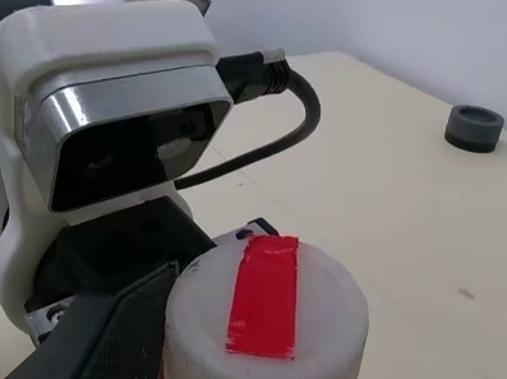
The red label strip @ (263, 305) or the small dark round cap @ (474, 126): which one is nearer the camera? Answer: Going with the red label strip.
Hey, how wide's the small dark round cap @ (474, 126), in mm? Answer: Around 61 mm across.
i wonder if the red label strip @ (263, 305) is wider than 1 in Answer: no
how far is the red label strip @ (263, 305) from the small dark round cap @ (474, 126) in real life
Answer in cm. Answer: Approximately 55.0 cm.
